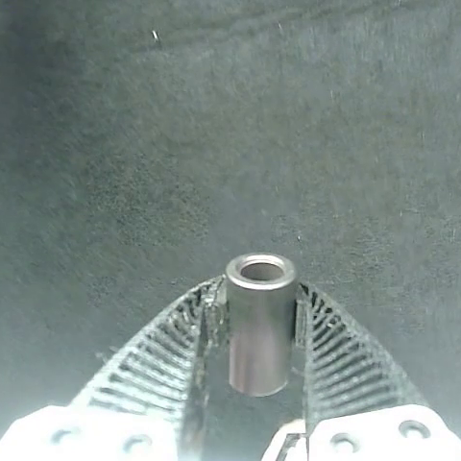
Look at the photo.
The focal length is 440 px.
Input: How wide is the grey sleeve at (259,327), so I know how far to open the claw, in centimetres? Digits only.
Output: 1.9
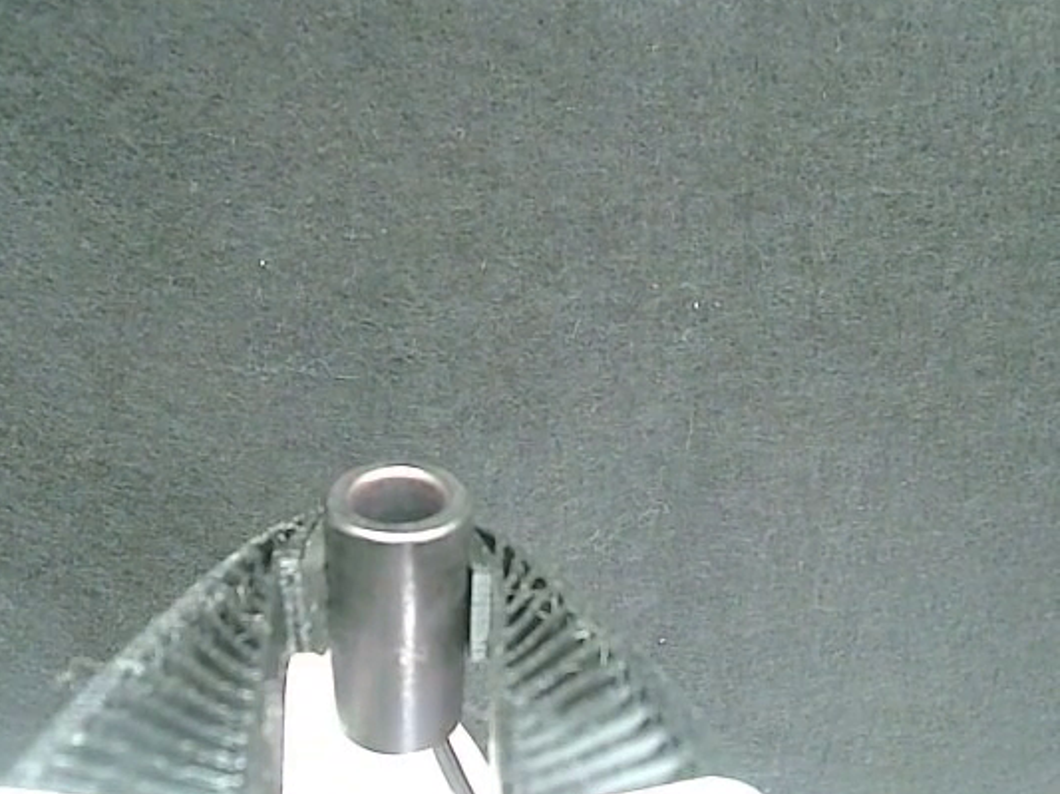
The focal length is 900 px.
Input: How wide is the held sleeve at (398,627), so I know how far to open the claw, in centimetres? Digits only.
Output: 1.9
